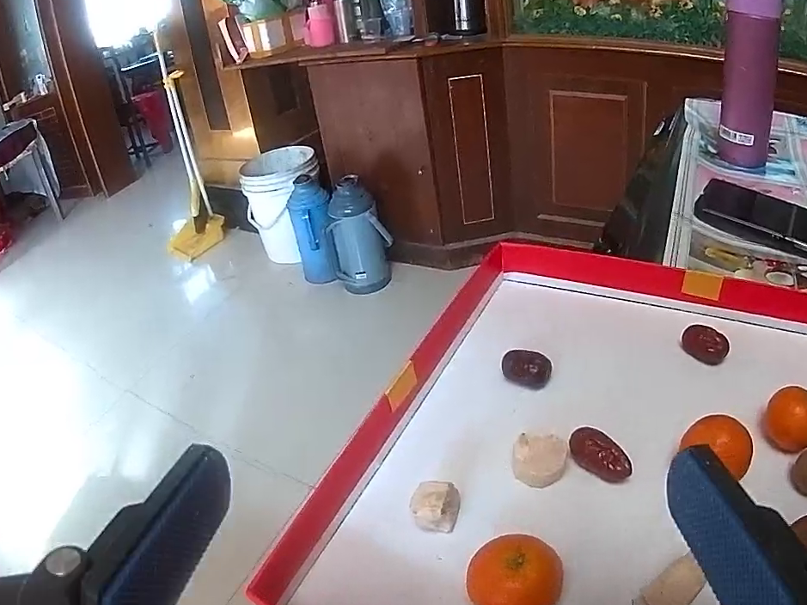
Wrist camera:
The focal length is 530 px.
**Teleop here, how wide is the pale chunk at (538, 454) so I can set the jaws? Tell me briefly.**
The width of the pale chunk at (538, 454) is 0.024 m.

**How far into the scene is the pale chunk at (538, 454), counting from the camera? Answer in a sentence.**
From where the picture was taken, the pale chunk at (538, 454) is about 0.219 m away.

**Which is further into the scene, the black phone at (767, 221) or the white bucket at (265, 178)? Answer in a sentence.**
Of the pair the black phone at (767, 221) and the white bucket at (265, 178), the one farther out is the white bucket.

